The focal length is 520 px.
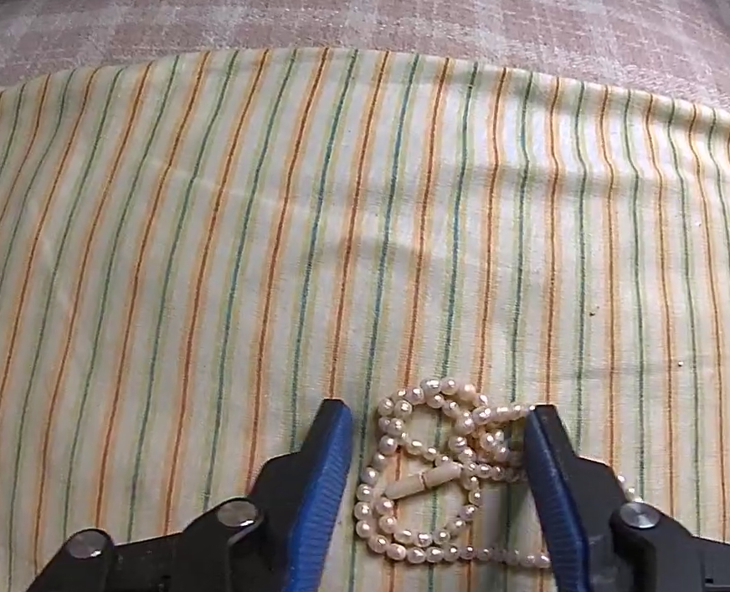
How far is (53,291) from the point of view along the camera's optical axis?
125 millimetres

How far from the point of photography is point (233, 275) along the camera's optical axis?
5.11 inches

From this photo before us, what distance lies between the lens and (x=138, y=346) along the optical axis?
0.402 ft

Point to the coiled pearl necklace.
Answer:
(432, 484)

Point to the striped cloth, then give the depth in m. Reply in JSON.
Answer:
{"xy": [97, 303], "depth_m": 0.125}

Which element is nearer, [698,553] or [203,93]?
[698,553]

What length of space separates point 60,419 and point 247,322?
0.057m

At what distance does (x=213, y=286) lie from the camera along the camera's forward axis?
0.422 feet

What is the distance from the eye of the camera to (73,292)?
0.412ft

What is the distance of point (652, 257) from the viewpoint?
0.139 m

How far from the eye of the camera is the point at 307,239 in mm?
134

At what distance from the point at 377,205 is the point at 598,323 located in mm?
69

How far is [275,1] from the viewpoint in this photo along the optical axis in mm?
169

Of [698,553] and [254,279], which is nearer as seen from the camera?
[698,553]

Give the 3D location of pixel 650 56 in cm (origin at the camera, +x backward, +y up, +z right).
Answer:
(-17.3, 10.0, 11.5)

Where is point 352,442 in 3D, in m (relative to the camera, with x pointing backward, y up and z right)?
(-0.119, -0.035, -0.003)

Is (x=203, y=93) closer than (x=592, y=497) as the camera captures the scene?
No

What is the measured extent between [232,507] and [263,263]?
0.067m

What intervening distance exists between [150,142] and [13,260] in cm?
5.4
